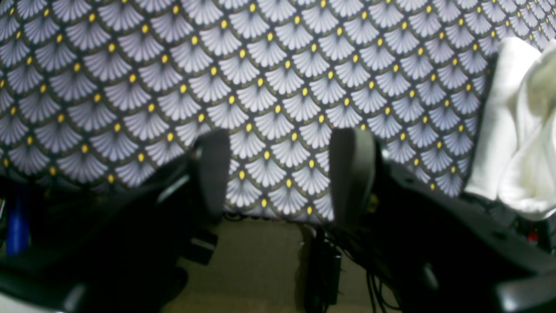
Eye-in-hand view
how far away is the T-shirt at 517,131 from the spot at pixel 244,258 93.9 cm.
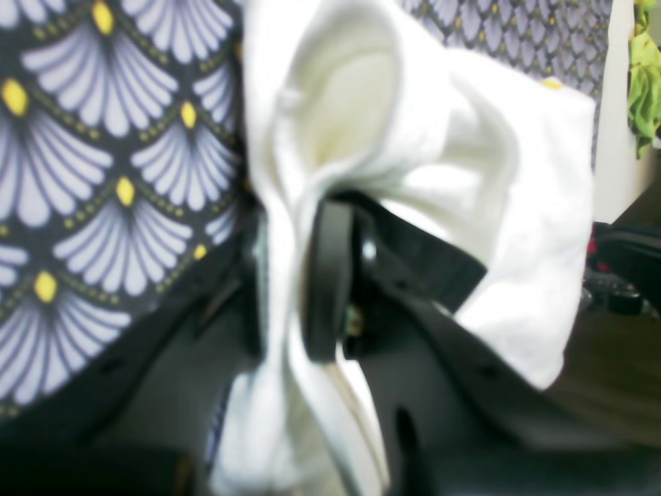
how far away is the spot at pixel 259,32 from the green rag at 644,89 107.6 cm.
